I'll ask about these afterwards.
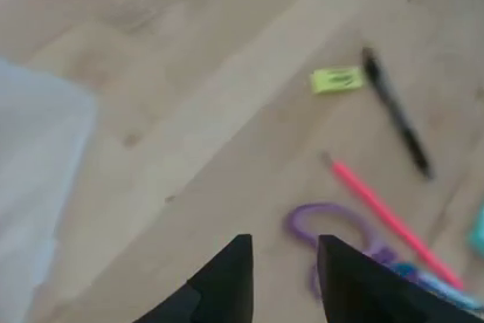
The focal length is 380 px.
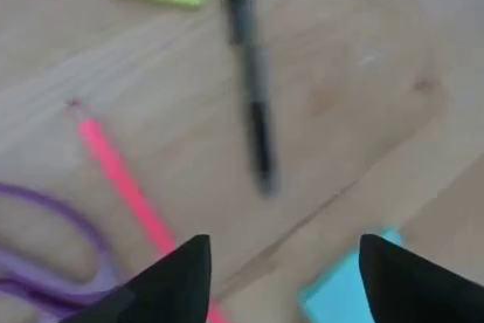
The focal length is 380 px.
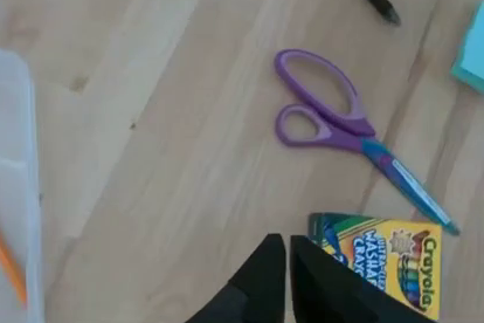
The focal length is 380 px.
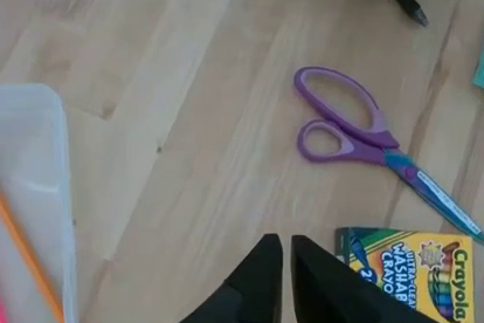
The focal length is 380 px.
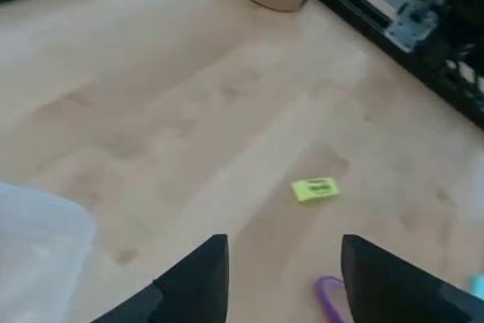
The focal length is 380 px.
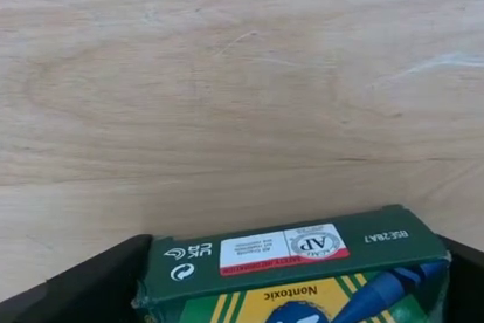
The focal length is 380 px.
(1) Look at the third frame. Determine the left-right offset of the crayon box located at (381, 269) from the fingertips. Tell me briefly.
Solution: I'd say 8.3 cm right.
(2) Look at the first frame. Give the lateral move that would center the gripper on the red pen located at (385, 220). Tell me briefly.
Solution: Just about 10.3 cm right.
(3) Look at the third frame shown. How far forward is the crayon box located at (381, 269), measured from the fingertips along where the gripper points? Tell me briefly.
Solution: 14.3 cm.
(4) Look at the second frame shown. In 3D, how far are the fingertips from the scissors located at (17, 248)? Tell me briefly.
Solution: About 13.8 cm straight-line.
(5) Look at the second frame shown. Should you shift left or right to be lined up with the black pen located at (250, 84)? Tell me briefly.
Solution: The black pen located at (250, 84)? left.
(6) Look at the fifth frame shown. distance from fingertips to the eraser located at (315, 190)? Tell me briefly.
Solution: 26.6 cm, roughly.
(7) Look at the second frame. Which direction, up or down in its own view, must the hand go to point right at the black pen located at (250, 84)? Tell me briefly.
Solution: Needs to go up.
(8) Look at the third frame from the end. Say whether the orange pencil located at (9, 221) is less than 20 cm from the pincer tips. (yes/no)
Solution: no
